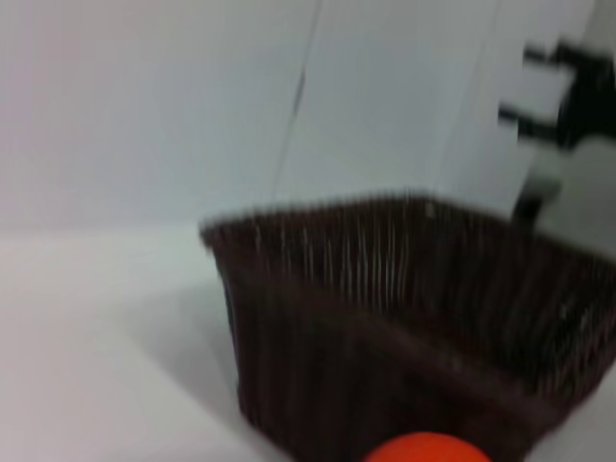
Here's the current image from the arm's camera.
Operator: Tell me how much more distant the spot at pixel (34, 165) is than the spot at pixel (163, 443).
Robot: 5.6 inches
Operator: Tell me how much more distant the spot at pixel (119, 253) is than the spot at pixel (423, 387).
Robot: 10.2 inches
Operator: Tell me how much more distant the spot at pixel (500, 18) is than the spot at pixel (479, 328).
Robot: 11.6 inches
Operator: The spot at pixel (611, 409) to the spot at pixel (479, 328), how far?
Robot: 5.4 inches
